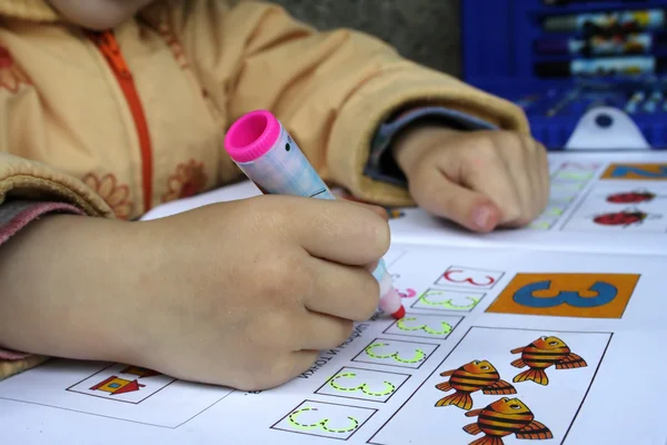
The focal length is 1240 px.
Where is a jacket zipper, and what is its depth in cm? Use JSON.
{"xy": [133, 105], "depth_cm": 76.7}
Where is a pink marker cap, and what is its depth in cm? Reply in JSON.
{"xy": [251, 136], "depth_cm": 51.2}
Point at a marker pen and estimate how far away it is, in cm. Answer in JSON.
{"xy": [289, 177], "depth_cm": 51.8}
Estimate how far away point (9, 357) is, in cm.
55.3
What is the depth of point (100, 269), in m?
0.536
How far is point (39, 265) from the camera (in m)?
0.546
